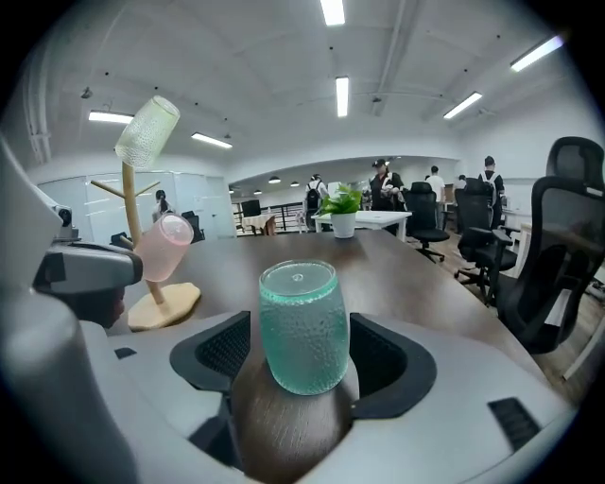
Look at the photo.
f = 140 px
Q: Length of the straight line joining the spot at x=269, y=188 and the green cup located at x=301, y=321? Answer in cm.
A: Roughly 620.4 cm in a straight line.
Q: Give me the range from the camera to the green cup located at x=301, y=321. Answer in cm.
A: Maybe 7.5 cm.
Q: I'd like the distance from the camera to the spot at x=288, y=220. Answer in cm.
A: Its depth is about 492.7 cm.
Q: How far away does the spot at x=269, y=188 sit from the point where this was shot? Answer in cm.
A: Close to 568.7 cm.
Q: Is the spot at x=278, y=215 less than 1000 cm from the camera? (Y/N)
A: Y
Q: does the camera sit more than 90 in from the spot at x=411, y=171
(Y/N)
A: Y
